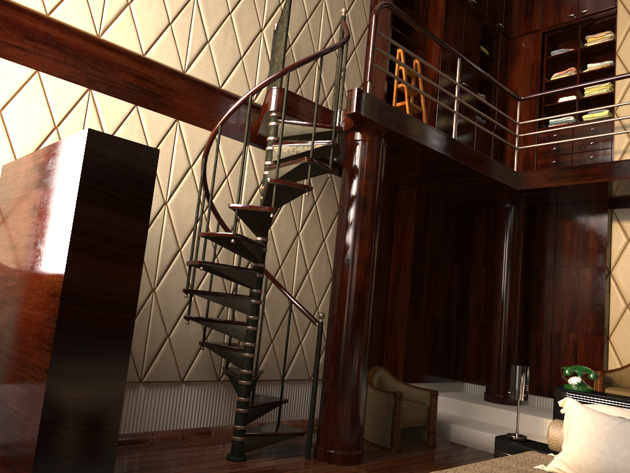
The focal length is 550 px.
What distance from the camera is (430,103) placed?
5217mm

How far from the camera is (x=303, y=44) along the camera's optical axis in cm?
459

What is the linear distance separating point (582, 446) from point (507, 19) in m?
5.23

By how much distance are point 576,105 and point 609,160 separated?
724mm

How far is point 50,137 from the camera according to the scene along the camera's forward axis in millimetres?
3175

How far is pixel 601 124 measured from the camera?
5.27 meters

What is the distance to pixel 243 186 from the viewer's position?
4.12 meters

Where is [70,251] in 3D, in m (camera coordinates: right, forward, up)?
(-0.92, 2.05, -0.06)

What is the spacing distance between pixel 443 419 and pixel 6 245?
3632mm

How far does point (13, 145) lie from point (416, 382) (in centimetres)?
385

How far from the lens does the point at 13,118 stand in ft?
9.96

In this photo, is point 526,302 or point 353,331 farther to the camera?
point 526,302

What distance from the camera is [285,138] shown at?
12.0ft

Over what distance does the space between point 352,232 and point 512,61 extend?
12.0 feet

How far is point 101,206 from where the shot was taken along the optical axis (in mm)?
2138

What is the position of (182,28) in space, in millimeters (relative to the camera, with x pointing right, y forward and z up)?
(-923, 3797, 1449)

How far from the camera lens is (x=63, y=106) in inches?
127

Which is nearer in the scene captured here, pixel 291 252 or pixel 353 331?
pixel 353 331

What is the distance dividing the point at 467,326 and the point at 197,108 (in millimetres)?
3580

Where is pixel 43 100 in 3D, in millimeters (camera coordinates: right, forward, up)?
(-1568, 3150, 783)

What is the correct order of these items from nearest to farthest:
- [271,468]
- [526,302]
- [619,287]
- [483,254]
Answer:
[271,468]
[619,287]
[526,302]
[483,254]

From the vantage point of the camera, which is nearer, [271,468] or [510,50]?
[271,468]

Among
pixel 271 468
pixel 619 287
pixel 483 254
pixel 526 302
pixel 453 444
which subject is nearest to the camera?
pixel 271 468
